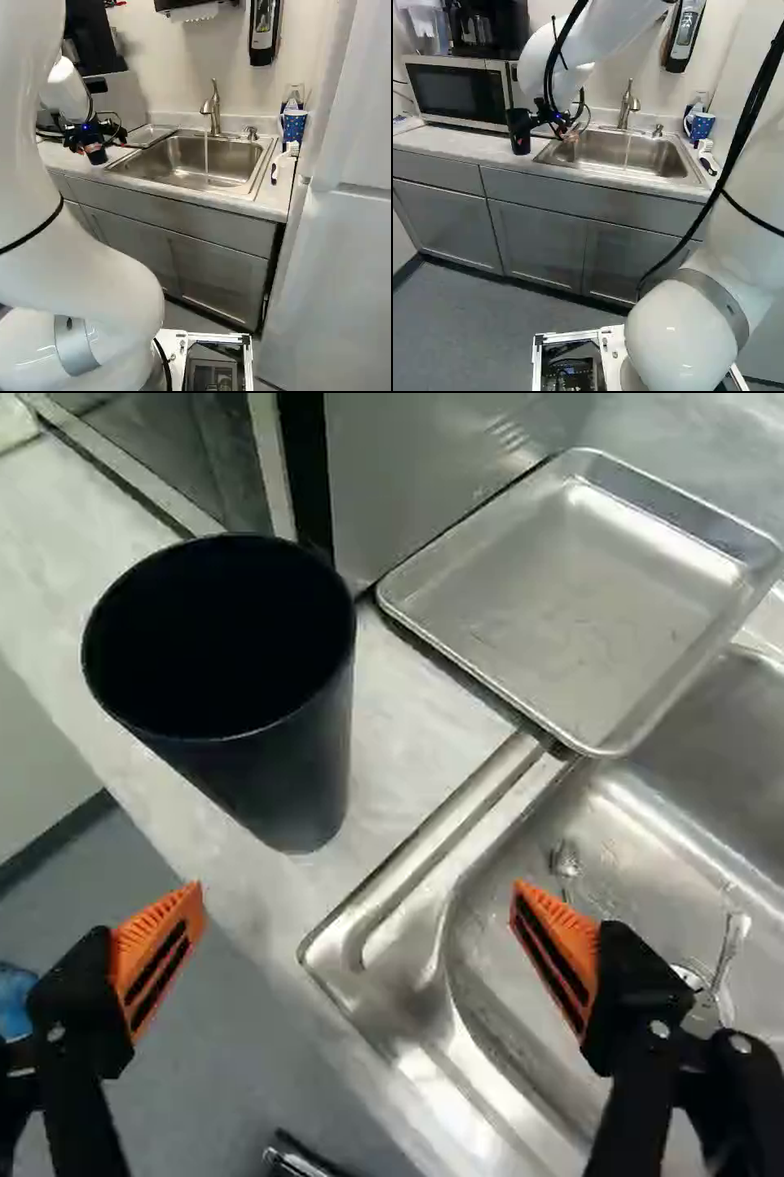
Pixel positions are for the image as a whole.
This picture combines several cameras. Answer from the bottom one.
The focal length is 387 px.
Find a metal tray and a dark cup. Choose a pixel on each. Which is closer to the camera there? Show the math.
Metal tray: pixel (571, 605), depth ≈ 34.2 cm
Dark cup: pixel (297, 760), depth ≈ 13.9 cm
Comparison: 13.9 < 34.2
Closer to the camera: dark cup
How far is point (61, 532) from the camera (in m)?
0.40
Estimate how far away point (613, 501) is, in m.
0.39
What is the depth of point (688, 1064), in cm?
9.8
